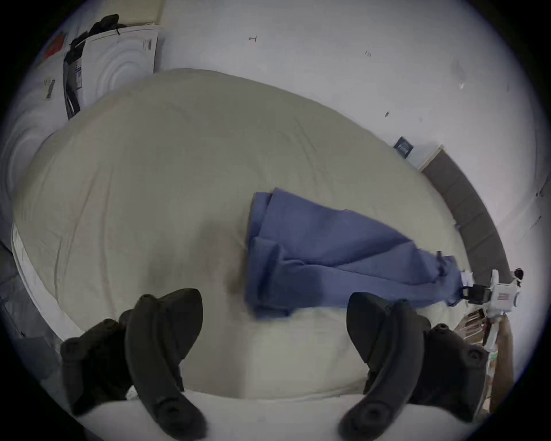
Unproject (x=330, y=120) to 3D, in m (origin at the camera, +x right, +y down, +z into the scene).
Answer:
(0.234, -0.432, 0.583)

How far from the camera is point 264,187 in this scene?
0.22 m

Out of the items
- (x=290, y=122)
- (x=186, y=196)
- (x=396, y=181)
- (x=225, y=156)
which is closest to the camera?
(x=186, y=196)

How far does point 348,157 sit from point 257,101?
331 mm

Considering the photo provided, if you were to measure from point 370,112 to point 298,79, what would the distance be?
1.705ft

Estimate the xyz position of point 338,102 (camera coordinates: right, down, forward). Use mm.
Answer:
(394, -744, 797)

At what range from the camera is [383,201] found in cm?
34.6

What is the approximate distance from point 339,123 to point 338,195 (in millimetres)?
535

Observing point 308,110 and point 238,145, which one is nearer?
point 238,145

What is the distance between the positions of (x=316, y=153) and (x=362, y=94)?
0.88 m

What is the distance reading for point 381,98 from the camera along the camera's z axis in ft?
2.32

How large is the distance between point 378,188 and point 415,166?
4.049 ft

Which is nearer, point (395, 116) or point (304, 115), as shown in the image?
point (304, 115)

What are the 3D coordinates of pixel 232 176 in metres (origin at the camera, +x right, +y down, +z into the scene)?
(-0.060, -0.062, 0.214)

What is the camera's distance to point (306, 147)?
33.2 centimetres

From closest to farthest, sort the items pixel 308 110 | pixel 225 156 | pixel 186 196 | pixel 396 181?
pixel 186 196 → pixel 225 156 → pixel 396 181 → pixel 308 110

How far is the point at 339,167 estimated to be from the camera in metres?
0.34

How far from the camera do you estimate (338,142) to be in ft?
1.42

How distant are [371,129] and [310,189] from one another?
1.06 metres

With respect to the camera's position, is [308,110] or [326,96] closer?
[308,110]

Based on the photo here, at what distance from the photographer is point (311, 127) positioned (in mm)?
423

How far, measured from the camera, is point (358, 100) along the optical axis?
0.75m

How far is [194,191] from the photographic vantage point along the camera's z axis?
0.18m
